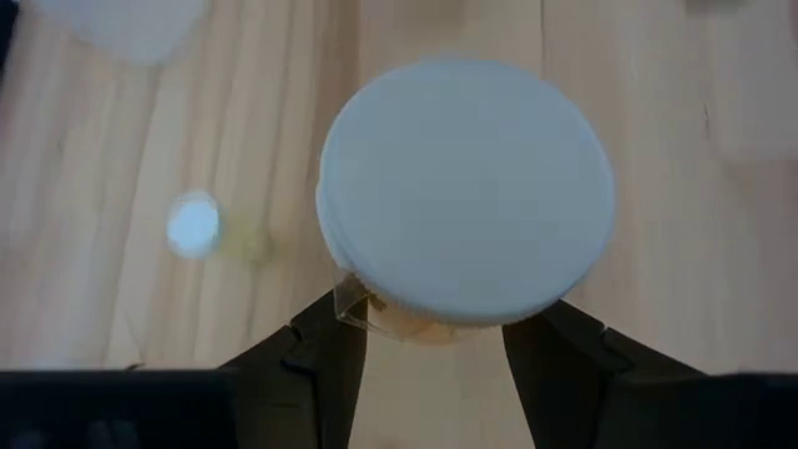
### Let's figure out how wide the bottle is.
about 47 millimeters

